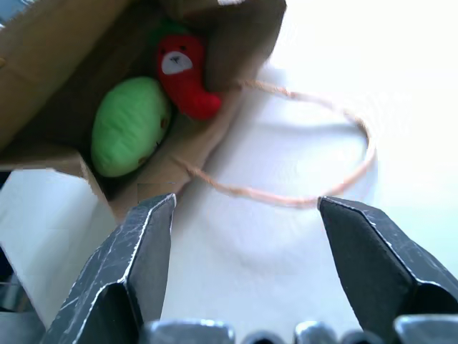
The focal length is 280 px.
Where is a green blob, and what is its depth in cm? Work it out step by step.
Position in the image: (132, 118)
Edge pixels: (104, 176), (152, 79)
Size in pixels = √((152 - 104)² + (176 - 79)²) = 108 px
Physical size ≈ 8.5 cm
Depth = focal length × physical size / size in pixels = 280 × 8.5 / 108 = 22.0 cm
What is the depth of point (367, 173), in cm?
15.1
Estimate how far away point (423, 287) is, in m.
0.06
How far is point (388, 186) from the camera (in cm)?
14.3
